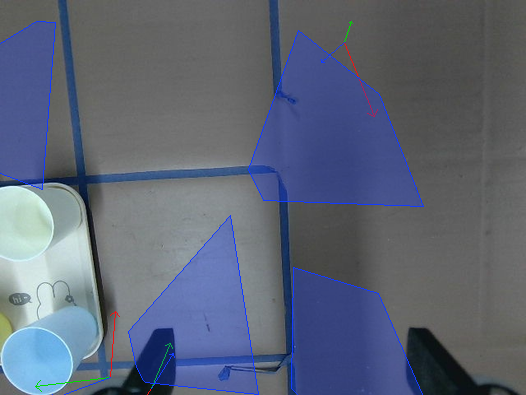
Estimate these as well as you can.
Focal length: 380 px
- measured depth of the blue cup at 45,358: 439 mm
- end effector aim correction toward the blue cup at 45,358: 267 mm to the left, 156 mm down
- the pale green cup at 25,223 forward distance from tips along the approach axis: 303 mm
